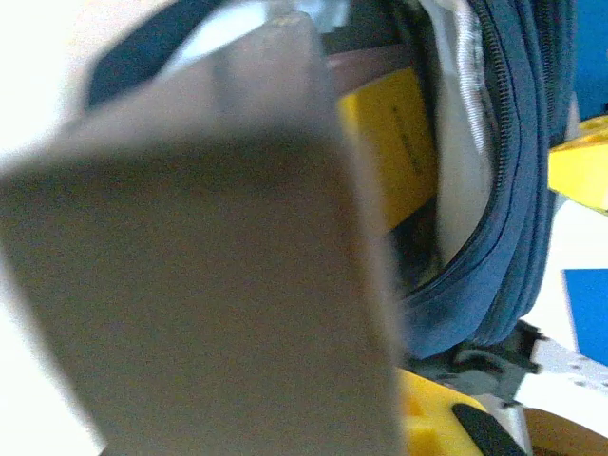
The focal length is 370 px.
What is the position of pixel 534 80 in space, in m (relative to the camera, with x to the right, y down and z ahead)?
(0.101, -0.064, 0.162)

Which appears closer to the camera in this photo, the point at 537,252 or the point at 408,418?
the point at 408,418

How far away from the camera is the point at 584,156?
18.6cm

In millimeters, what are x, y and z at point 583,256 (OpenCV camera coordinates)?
(461, 50, 610)

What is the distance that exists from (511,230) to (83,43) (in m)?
0.293

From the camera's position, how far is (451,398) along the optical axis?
6.6 centimetres

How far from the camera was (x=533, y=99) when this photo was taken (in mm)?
163

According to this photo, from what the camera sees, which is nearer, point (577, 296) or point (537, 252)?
point (537, 252)

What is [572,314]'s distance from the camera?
0.642m

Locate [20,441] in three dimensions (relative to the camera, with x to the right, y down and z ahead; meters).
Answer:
(-0.164, 0.124, 0.214)

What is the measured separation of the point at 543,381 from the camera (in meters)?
0.378

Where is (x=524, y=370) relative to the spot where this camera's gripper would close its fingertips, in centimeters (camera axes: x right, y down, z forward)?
(22.8, 11.5, 29.2)

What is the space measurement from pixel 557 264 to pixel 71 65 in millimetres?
733

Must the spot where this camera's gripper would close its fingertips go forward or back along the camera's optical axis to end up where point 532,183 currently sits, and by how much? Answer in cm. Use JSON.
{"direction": "forward", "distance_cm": 8.0}

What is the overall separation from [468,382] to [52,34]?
0.490 m

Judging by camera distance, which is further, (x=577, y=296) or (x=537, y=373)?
(x=577, y=296)

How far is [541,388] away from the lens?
14.91 inches

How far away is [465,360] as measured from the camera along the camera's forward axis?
41.5 centimetres

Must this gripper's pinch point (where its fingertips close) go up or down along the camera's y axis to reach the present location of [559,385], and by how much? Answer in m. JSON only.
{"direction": "down", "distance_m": 0.126}

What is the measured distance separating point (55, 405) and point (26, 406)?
0.049 feet

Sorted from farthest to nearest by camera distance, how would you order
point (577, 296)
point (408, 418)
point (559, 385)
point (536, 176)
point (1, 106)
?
point (577, 296)
point (559, 385)
point (1, 106)
point (536, 176)
point (408, 418)

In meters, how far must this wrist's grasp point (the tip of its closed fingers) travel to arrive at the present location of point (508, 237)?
0.131

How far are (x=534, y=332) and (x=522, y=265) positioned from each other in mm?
287

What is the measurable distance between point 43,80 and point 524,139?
0.281 meters

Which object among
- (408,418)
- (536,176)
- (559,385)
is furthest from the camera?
(559,385)

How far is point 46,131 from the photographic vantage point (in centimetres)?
23.5

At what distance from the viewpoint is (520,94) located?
0.161 metres
